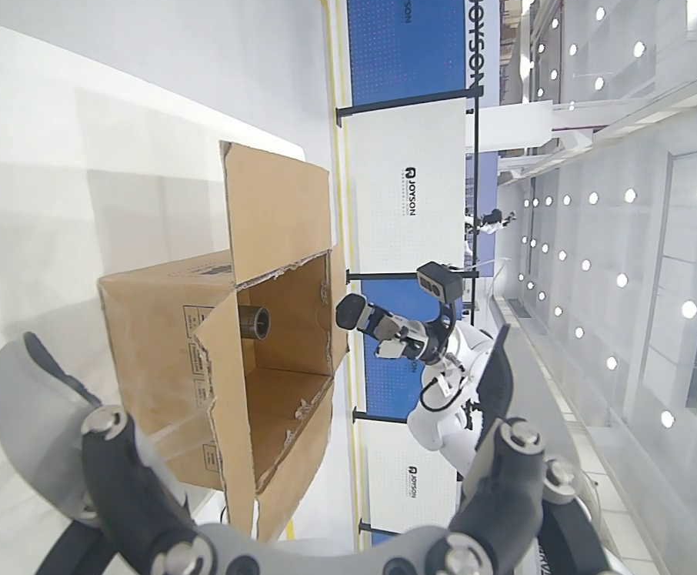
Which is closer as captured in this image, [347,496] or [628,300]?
[347,496]

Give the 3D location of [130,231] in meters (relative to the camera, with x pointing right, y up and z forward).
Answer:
(-0.243, 0.063, 0.397)

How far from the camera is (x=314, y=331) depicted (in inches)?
25.15

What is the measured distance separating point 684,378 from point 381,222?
442.9cm

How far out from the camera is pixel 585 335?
253.44 inches

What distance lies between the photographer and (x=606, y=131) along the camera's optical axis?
16.249 feet

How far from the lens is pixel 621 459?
209.63 inches

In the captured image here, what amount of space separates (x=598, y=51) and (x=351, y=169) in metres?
4.709

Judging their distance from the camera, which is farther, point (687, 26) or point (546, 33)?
point (546, 33)

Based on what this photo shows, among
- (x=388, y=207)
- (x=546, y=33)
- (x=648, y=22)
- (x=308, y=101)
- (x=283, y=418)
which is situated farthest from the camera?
(x=546, y=33)

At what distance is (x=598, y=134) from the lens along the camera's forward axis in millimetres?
5104

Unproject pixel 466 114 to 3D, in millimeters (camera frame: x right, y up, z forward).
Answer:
(943, 1383, 3078)

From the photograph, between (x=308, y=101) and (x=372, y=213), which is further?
(x=372, y=213)

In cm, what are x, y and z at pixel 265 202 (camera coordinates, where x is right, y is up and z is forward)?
(-8.1, 8.2, 36.0)

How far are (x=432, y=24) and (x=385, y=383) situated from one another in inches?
122.34

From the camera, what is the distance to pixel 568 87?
6099mm

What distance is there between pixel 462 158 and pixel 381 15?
1.330 metres

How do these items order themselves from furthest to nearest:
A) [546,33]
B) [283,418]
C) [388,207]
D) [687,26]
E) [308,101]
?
[546,33], [687,26], [388,207], [308,101], [283,418]

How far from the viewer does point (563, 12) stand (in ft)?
20.139

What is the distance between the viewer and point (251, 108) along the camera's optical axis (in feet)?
6.249

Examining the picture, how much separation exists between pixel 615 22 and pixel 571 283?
3.931 metres

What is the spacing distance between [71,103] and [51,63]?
0.035 meters

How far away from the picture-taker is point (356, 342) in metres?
3.721
